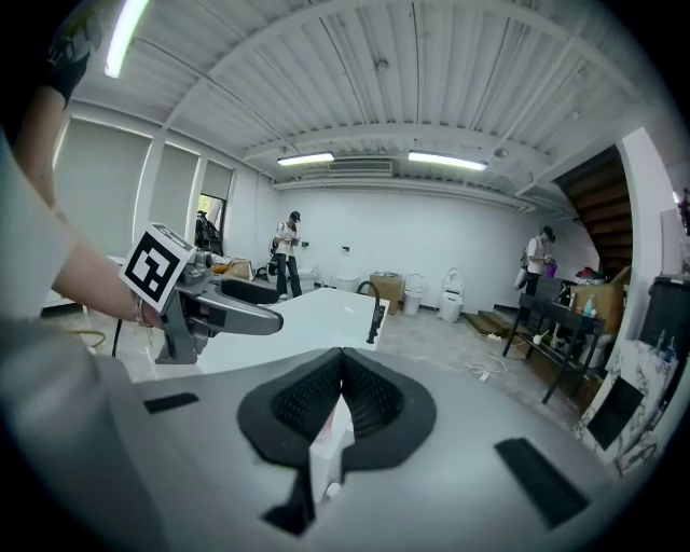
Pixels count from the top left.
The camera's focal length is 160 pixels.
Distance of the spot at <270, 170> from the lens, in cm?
337.3 cm.

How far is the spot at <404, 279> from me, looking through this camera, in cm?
320.5 cm.

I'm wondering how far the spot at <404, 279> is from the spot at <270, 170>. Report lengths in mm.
3991 mm.

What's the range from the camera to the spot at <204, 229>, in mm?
2438 mm.

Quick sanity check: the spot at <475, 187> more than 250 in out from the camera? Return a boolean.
False

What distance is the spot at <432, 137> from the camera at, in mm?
1587 mm.

